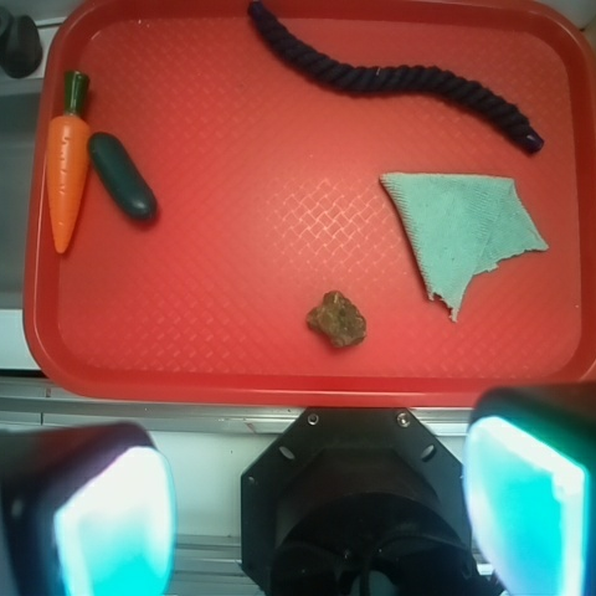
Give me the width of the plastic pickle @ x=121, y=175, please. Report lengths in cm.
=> roughly 2.4 cm
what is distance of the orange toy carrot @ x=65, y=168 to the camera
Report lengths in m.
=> roughly 0.265 m
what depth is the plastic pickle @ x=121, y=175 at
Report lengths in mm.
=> roughly 265 mm
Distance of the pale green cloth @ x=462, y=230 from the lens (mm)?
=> roughly 281 mm
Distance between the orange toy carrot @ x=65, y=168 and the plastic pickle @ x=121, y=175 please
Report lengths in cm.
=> roughly 4.1 cm
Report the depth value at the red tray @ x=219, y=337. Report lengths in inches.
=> roughly 11.0 in
